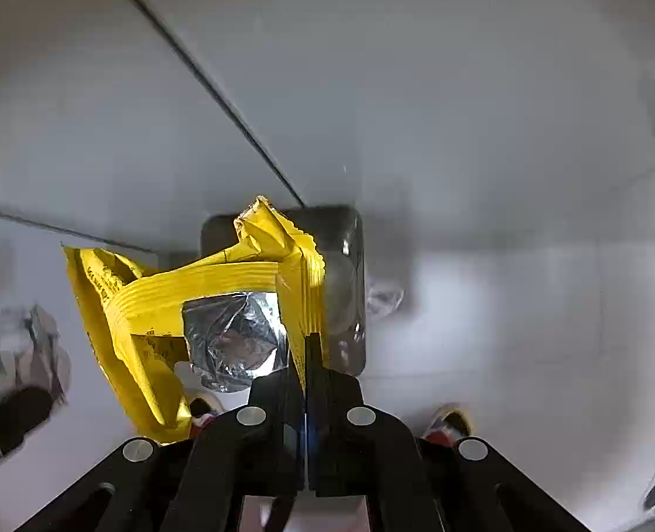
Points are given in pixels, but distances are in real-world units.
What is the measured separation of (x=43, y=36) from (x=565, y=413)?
3.062 ft

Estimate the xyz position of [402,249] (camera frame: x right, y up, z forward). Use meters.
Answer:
(0.148, 0.033, 0.699)

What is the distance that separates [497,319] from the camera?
0.666 meters

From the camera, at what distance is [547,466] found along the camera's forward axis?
2.039 ft

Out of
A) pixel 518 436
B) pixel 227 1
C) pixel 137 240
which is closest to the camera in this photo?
pixel 227 1

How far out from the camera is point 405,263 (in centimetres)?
69.7

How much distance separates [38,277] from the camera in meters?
0.379

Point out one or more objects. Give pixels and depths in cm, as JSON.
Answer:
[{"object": "yellow wrapper", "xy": [207, 306], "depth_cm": 10.6}]

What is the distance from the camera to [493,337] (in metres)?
0.665

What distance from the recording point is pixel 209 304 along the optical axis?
0.106 meters

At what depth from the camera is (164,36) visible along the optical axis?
9.5cm

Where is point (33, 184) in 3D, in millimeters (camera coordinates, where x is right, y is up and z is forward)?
(-246, 68, 223)

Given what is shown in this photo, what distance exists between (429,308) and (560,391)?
36.8cm

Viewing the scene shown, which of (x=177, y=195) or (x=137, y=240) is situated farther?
(x=137, y=240)

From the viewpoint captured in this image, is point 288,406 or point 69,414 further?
point 69,414

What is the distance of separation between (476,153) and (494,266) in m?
0.518

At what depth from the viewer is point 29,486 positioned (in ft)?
0.940

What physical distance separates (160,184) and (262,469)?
0.259 m
